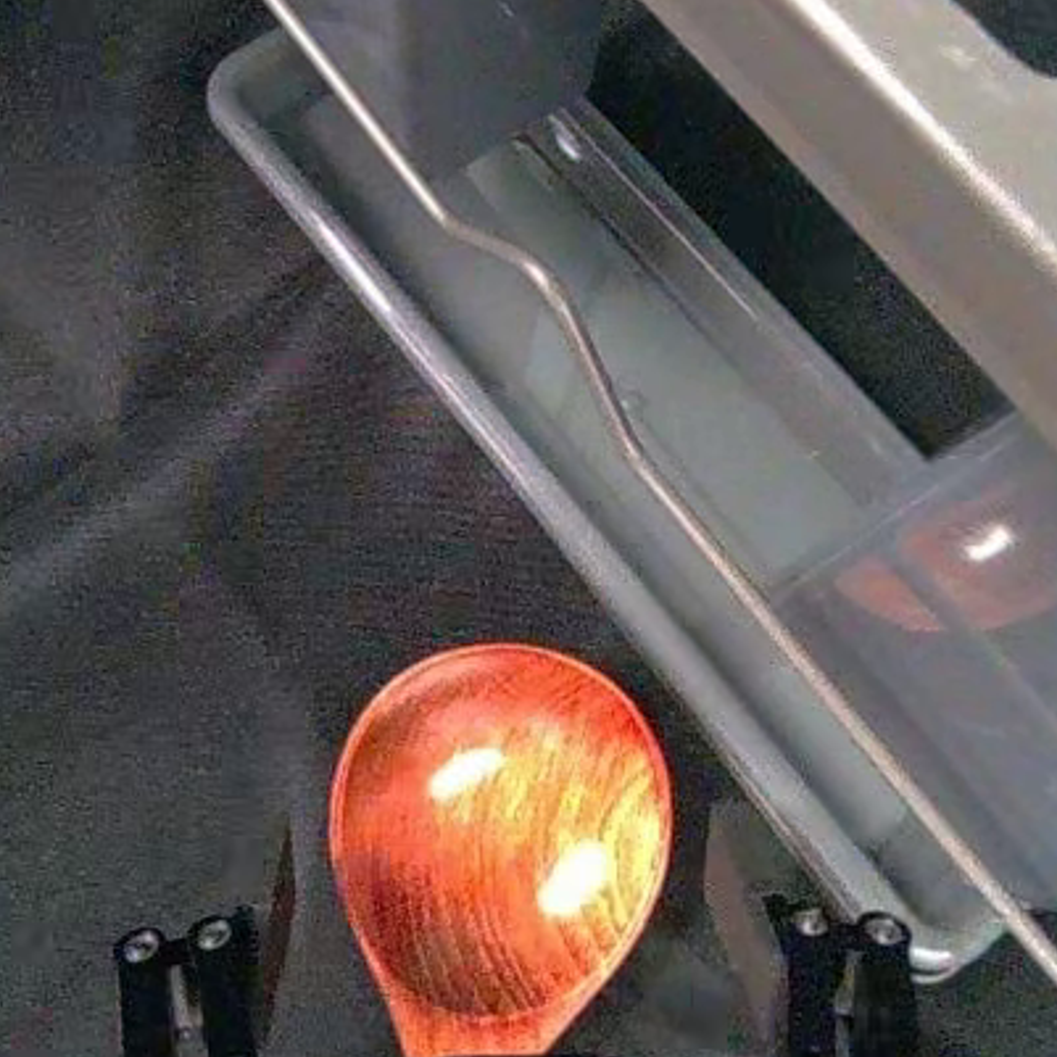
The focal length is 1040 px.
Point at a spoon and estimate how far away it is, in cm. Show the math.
Position in the image: (499, 839)
Edges: (448, 652), (564, 1030)
Size in pixels = sqrt((564 - 448)^2 + (1030 - 652)^2) = 395 px
Actual size ≈ 6.8 cm
Distance = focal length * actual size / size in pixels = 1040 * 6.8 / 395 = 17.9 cm
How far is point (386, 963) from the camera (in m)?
0.184
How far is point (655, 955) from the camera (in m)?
0.198
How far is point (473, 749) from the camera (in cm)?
19.1
